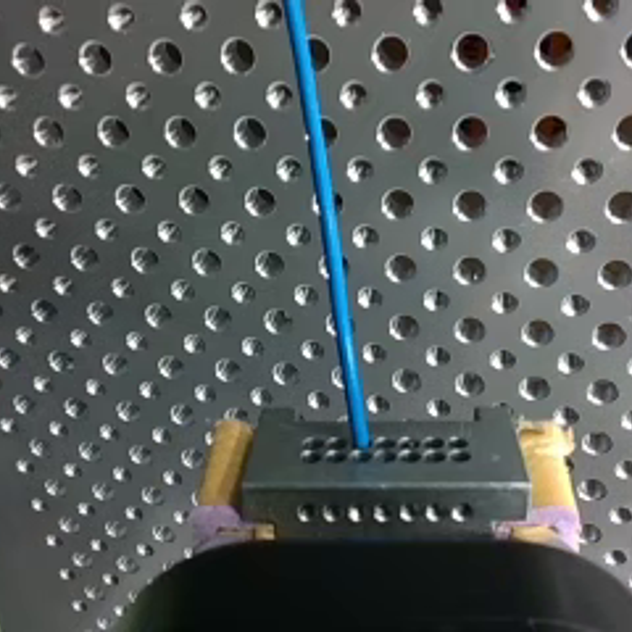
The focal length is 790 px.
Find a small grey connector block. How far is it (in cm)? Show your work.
Position in the image: (438, 480)
Edges: (246, 474), (525, 474)
Apparent size = 525 - 246 = 279 px
True size: about 3.9 cm
Distance = focal length * true size / apparent size = 790 * 3.9 / 279 = 11.0 cm
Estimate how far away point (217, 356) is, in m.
0.260
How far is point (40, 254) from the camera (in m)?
0.250
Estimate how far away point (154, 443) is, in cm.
28.7
